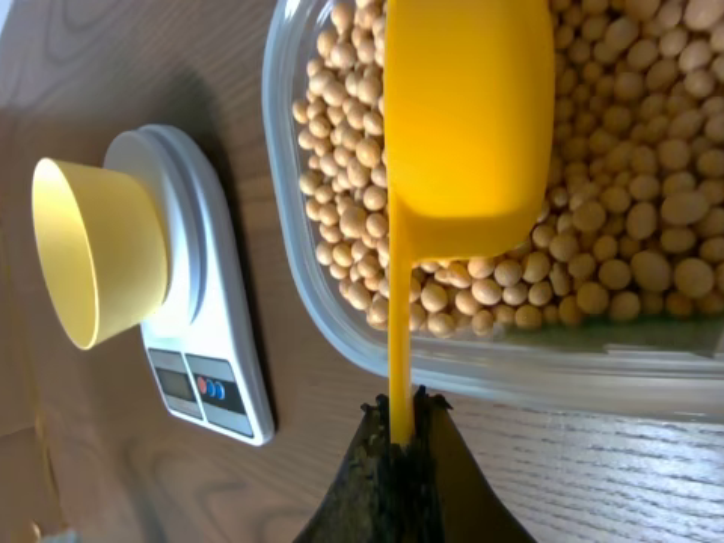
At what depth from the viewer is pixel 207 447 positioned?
41.7cm

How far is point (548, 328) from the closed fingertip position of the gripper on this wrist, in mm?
47

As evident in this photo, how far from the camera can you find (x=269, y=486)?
0.35 meters

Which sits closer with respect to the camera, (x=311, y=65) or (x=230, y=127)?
(x=311, y=65)

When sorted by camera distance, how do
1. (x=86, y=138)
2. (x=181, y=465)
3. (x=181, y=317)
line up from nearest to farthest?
(x=181, y=317) < (x=181, y=465) < (x=86, y=138)

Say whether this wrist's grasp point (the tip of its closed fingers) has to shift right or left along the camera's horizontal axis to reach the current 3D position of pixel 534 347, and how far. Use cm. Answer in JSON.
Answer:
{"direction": "right", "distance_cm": 3.3}

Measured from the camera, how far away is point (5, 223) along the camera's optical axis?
2.976ft

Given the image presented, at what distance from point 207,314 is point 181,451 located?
21.0 cm

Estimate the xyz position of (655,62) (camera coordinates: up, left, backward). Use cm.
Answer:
(4.5, -6.3, -10.0)

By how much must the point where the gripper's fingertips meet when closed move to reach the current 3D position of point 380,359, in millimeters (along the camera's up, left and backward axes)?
(10, 0, -39)

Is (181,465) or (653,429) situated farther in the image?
(181,465)

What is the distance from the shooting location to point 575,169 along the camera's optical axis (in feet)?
0.36

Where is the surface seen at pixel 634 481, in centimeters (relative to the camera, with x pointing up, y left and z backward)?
(-7.3, -9.4, -16.2)

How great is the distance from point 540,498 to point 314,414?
14.4cm

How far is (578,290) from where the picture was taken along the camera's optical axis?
110 mm

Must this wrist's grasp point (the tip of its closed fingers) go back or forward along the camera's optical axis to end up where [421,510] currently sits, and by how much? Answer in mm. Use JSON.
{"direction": "back", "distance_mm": 31}

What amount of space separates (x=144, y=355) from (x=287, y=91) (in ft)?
1.36

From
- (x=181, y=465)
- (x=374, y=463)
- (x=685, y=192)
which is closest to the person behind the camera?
(x=374, y=463)

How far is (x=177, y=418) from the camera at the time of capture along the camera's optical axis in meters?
0.46

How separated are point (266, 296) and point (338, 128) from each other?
0.18 meters

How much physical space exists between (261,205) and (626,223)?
0.23 meters

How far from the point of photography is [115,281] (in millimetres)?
281

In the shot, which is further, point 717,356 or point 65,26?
point 65,26

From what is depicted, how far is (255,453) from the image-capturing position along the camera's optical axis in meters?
0.36

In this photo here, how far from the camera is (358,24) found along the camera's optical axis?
5.21 inches

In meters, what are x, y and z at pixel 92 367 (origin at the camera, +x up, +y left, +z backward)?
(-0.121, 0.339, -0.637)

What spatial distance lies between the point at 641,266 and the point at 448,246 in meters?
0.04
